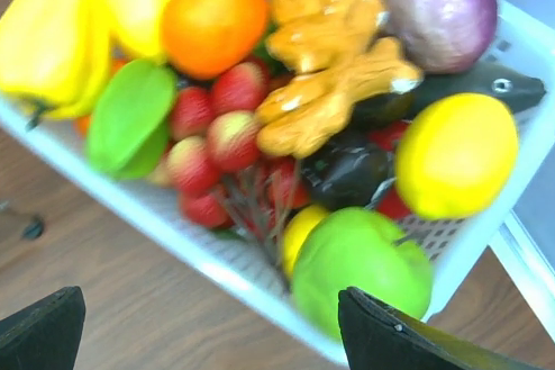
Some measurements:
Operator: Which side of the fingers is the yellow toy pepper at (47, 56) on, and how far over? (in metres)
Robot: Something like 0.10 metres left.
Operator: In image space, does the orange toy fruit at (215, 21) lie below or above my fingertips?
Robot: In the image, the orange toy fruit at (215, 21) is above the fingertips.
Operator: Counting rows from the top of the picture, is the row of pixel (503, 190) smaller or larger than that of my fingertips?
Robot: The row number is smaller for pixel (503, 190).
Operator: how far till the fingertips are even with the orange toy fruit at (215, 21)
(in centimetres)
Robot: 20 centimetres from the fingertips.
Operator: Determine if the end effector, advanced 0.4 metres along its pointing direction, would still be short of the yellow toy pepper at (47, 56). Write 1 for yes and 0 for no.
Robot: 0
